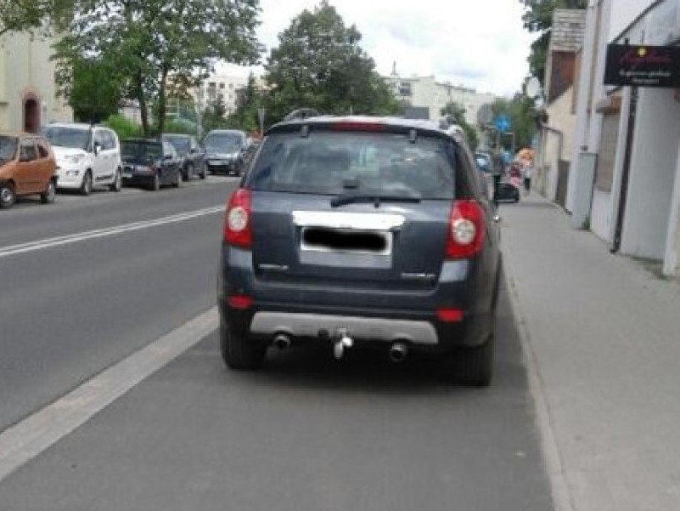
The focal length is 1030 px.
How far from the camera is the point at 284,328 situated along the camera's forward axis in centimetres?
637

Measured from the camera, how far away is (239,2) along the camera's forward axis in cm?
3621

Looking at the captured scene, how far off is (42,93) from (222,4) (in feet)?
41.1

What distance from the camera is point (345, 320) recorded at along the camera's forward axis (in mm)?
6266

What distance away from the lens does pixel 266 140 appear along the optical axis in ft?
22.5

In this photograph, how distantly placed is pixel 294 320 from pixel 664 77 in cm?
958

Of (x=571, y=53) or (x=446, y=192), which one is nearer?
(x=446, y=192)

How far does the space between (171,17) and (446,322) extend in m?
30.4

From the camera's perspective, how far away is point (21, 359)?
7243mm

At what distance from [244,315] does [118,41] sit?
96.0 ft

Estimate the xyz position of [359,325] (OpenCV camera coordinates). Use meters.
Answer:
(0.12, 0.42, 6.25)

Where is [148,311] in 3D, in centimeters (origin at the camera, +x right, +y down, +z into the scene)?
(-177, 52, 945)

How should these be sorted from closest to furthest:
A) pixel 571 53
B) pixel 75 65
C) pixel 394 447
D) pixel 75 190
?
1. pixel 394 447
2. pixel 75 190
3. pixel 75 65
4. pixel 571 53

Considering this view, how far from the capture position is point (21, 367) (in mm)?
6992

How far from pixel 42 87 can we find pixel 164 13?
1211 cm

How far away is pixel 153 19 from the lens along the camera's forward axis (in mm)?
34566

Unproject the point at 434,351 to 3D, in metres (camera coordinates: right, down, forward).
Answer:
(0.59, 0.60, 6.41)

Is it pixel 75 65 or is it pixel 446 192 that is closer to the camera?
pixel 446 192

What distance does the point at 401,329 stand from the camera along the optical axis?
6232 millimetres

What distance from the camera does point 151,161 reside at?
104ft

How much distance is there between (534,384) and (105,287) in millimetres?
5306

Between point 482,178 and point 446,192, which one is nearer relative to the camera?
point 446,192

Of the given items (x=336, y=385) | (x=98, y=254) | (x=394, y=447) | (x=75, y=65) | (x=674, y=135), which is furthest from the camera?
(x=75, y=65)
